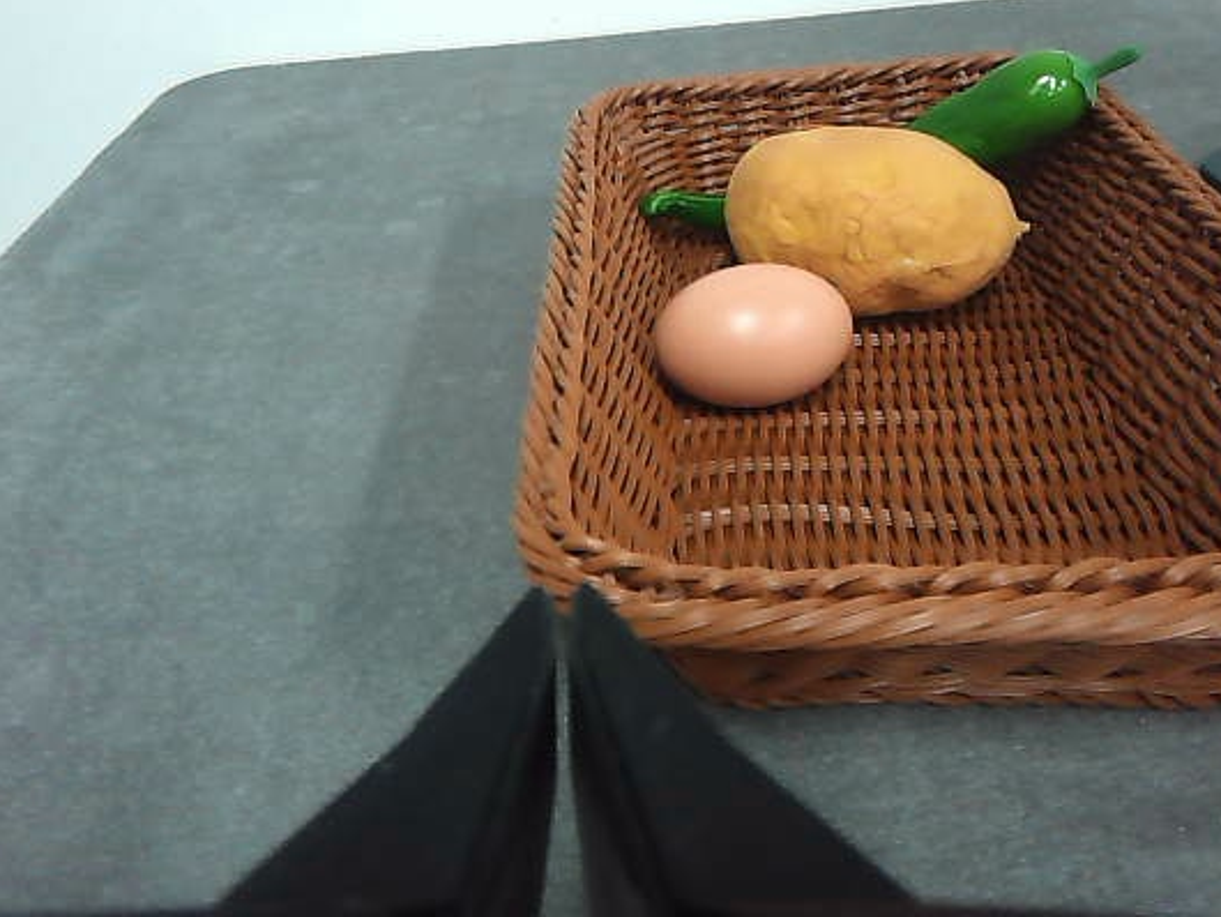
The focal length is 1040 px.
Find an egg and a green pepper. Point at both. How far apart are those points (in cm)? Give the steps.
Egg: at (752, 332), depth ≈ 30.3 cm
Green pepper: at (1012, 102), depth ≈ 36.8 cm
Difference in the image plane ≈ 13.1 cm
Depth difference = 36.8 - 30.3 = 6.5 cm
Straight-line distance = √(difference in the image plane² + depth difference²) = √(13.1² + 6.5²) = 14.6 cm
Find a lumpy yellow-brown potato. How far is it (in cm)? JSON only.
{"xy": [874, 220], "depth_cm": 32.6}
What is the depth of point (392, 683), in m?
0.26
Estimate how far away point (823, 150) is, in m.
0.34
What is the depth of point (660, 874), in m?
0.07
